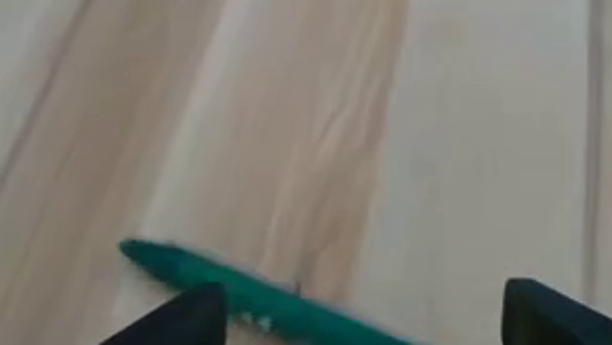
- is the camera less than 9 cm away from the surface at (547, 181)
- no
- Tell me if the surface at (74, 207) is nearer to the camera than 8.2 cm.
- no
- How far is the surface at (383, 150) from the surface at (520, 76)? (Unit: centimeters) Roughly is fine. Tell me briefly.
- Around 4 cm, point to point.
